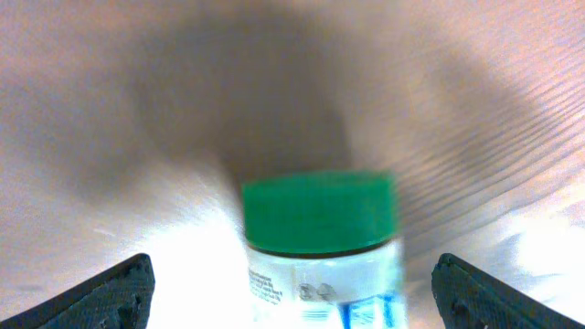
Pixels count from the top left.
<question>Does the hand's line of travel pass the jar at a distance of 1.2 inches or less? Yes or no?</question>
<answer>Yes</answer>
